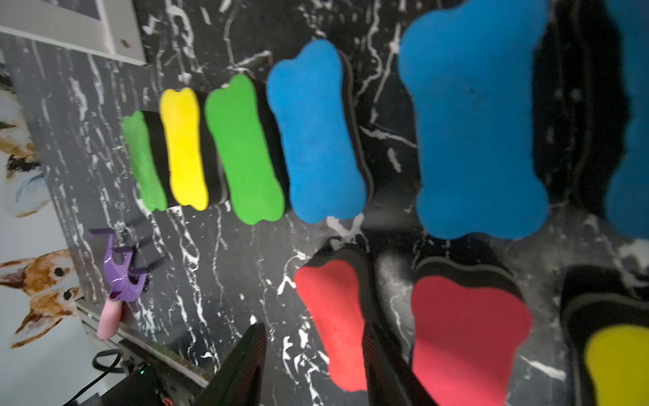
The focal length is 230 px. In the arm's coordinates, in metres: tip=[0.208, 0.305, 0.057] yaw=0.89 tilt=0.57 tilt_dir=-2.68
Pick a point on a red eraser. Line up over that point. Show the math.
Red eraser: at (333, 308)
Spot straight below the gripper: (339, 304)
Error right in the image ≈ -0.004 m
Error up in the image ≈ -0.003 m
Image right, in the arm's axes = (cos(yaw), sin(yaw)) = (cos(0.89), sin(0.89)) = (0.629, 0.777)
Image up, in the arm's axes = (-sin(yaw), cos(yaw)) = (-0.777, 0.629)
Move = error right × image right + error up × image up = -0.004 × (0.629, 0.777) + (-0.003) × (-0.777, 0.629) = (0.000, -0.005) m
New position = tip + move = (0.208, 0.305) + (0.000, -0.005) = (0.208, 0.300) m
Length of the move = √(0.000² + (-0.005)²) = 0.005 m
Lined up before moving (within 0.02 m)? 0.005 < 0.02, so yes
